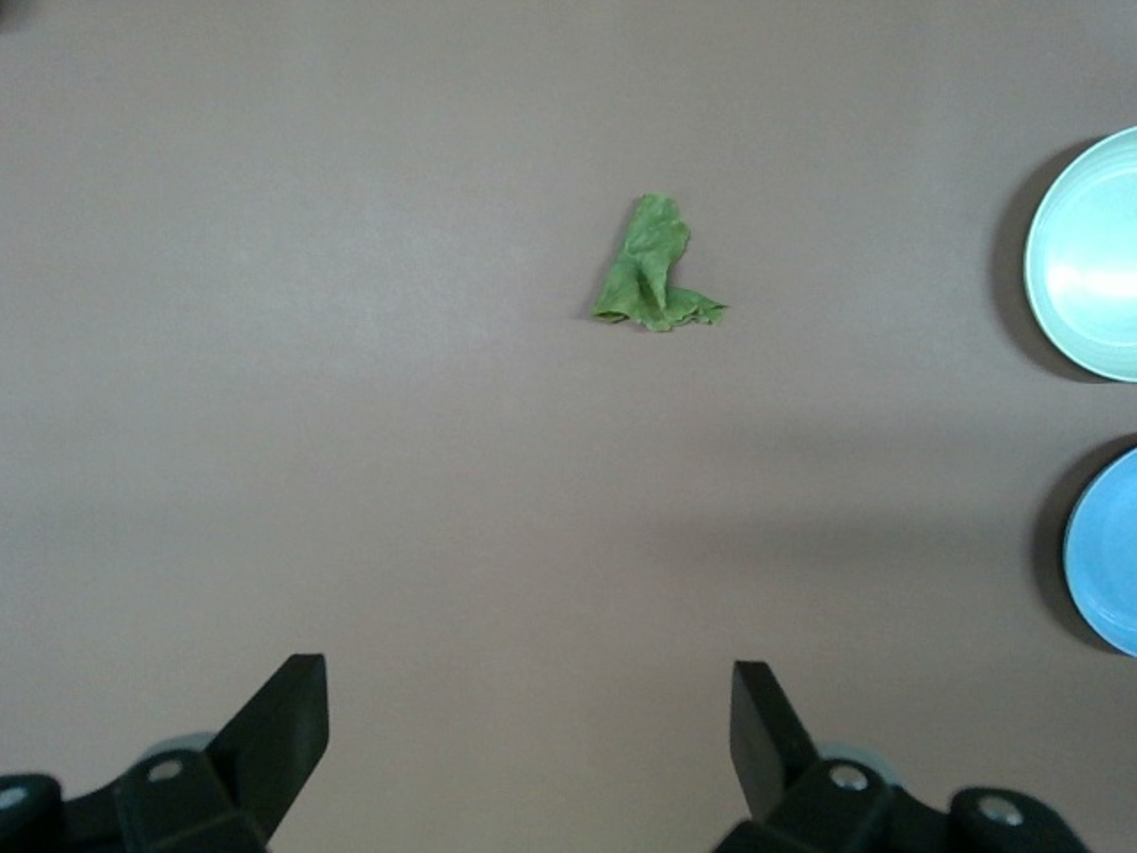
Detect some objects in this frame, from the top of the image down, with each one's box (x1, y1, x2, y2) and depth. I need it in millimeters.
- blue plate: [1025, 128, 1137, 382]; 549 mm
- green lettuce leaf: [592, 194, 727, 331]; 555 mm

